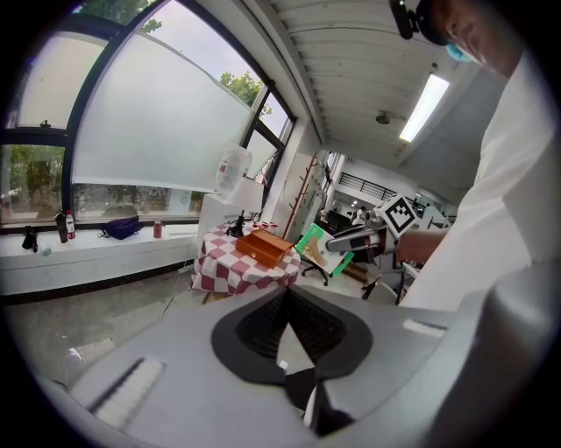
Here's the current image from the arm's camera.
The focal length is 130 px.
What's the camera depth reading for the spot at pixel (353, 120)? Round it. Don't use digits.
one hundred ninety-five centimetres
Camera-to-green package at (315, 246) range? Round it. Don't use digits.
twenty-nine centimetres
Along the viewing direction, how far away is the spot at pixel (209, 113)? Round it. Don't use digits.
one hundred seven centimetres
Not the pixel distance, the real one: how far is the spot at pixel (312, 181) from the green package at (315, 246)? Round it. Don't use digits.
two hundred twenty-five centimetres
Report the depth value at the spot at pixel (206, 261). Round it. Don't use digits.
fifty-four centimetres
